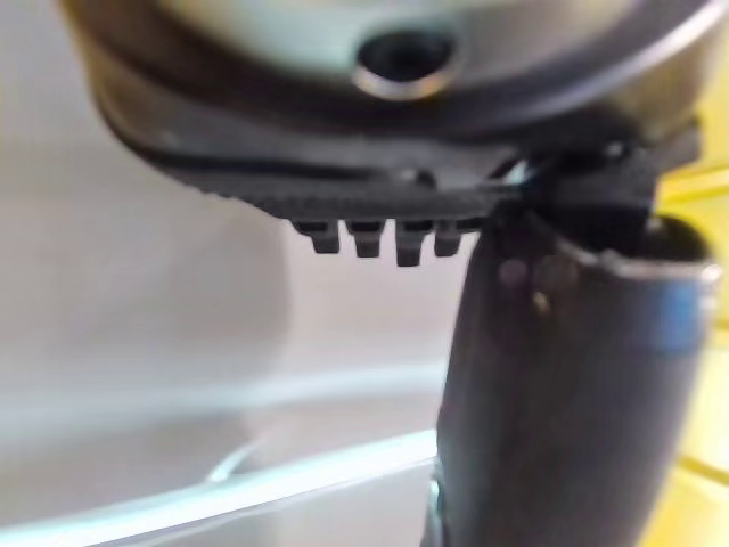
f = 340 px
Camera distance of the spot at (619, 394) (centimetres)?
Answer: 4.6
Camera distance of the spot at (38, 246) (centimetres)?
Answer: 21.3
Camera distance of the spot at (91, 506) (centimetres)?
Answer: 23.8
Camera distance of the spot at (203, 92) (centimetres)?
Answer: 4.4
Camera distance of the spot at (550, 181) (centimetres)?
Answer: 5.5
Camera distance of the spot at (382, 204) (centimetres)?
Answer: 6.6
